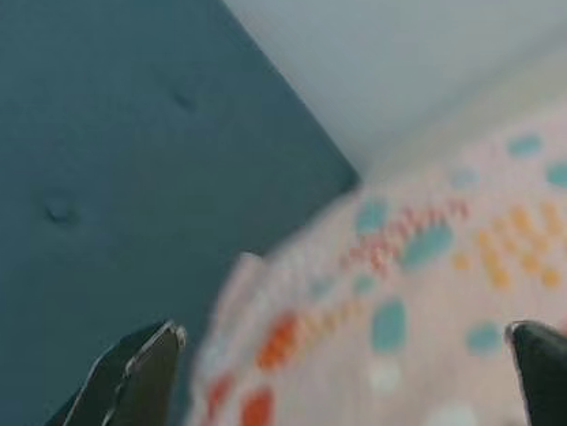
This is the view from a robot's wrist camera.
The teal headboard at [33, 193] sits 40.3 cm from the camera.
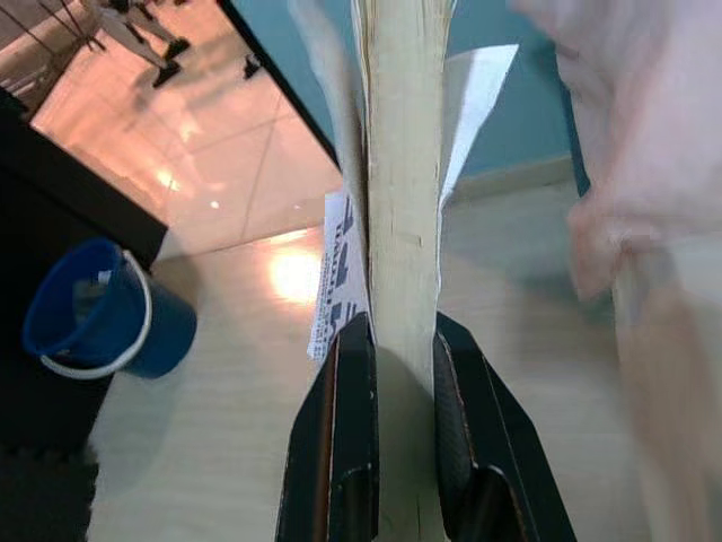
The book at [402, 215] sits 8.6 cm from the camera.
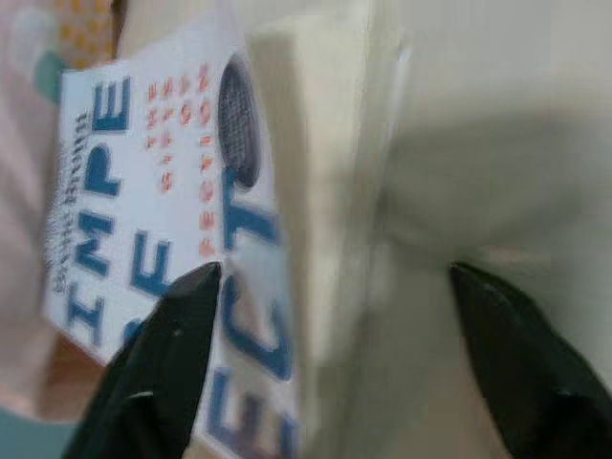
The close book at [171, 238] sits 14.1 cm from the camera.
